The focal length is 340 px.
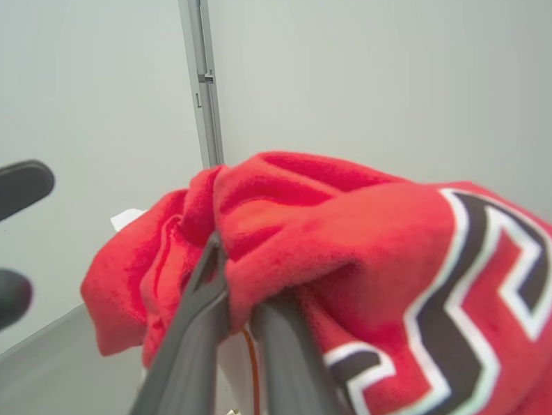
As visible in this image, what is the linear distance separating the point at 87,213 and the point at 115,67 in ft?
1.031

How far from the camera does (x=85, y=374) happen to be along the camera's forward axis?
0.654 meters

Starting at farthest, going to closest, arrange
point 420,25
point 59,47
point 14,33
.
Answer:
point 420,25
point 59,47
point 14,33

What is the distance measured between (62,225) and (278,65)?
1.957 ft

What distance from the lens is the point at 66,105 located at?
0.596 m

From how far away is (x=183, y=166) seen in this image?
87.2 cm

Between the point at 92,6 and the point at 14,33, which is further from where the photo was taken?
the point at 92,6

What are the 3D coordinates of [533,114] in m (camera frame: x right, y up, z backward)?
(0.409, 0.148, -0.597)

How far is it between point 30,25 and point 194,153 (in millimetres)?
456

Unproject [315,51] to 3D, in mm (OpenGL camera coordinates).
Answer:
(82, 330, -741)

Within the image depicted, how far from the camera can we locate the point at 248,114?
904 mm

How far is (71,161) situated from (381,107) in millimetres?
631

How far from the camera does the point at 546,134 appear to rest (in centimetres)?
60.0

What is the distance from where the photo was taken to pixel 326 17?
699mm

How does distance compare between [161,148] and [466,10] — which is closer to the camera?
[466,10]

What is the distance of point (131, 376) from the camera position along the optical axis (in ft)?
2.141

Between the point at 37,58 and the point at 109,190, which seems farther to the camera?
the point at 109,190

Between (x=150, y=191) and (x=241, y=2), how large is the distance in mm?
488

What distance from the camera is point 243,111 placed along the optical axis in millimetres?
908

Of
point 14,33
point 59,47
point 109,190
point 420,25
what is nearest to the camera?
point 14,33

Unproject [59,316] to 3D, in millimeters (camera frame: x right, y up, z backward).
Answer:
(-489, -248, -707)

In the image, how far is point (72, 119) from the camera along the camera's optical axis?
61.2 cm

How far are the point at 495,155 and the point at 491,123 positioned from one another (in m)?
0.058
